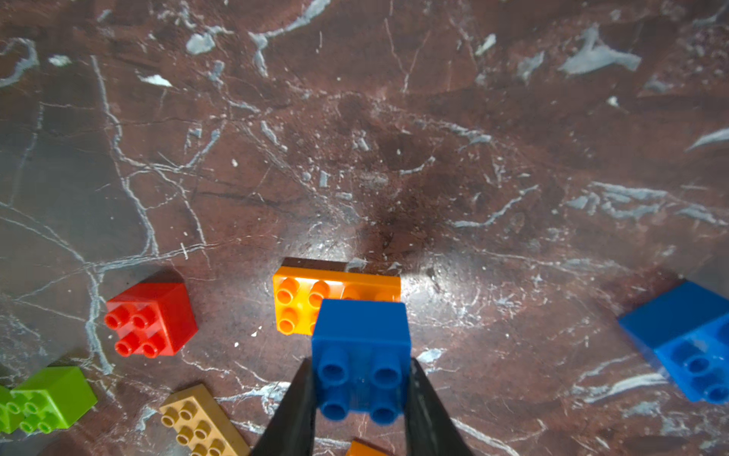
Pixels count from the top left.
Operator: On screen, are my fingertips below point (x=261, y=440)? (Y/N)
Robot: N
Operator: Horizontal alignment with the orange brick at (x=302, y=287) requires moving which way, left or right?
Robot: left
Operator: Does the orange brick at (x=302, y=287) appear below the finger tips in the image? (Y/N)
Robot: N
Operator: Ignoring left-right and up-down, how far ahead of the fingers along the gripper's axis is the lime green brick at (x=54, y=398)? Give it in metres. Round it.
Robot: 0.04
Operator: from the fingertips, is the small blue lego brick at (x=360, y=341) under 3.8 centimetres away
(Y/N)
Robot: Y
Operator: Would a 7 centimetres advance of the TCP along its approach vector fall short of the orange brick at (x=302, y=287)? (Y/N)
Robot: N
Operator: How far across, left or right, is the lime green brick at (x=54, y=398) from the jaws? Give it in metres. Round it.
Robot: left 0.20
